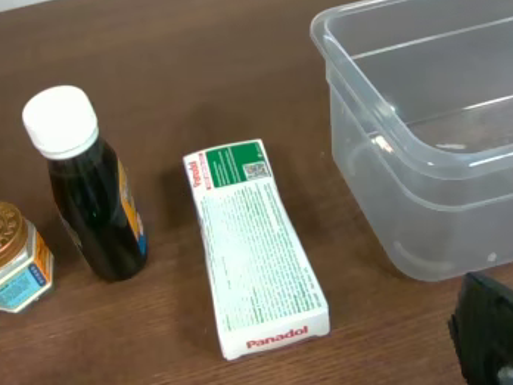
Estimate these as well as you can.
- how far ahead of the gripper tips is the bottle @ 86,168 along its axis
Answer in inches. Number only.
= 4.7
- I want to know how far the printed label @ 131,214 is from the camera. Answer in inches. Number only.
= 10.1
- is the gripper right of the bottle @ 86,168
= Yes
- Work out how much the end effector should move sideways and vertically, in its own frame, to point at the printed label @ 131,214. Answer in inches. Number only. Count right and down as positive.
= (-2.0, 3.1)
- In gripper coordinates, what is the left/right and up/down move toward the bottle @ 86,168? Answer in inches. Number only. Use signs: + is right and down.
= (-2.5, 1.6)
